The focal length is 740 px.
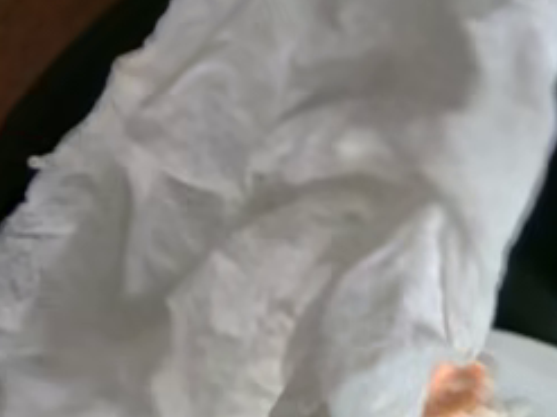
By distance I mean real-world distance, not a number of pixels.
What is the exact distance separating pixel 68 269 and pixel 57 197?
0.050 ft

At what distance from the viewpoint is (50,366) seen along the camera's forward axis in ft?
0.510

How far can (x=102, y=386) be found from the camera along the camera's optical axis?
152mm

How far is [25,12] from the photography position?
18.1 cm

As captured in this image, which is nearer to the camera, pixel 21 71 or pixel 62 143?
pixel 62 143

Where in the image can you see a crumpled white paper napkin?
(287, 192)

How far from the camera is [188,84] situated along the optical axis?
0.480ft

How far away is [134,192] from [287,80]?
3.9 cm

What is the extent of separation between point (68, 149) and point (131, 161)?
0.63 inches

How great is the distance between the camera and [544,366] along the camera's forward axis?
0.542 ft

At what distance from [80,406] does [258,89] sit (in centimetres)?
7.4

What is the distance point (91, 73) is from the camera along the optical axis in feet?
0.524

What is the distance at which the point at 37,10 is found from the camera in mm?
181

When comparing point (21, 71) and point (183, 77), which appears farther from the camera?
point (21, 71)

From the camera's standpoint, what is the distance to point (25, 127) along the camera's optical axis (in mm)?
161

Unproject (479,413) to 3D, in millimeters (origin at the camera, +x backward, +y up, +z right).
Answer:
(-172, -49, 48)

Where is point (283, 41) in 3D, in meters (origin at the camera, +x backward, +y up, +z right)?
(-0.141, 0.032, 0.001)
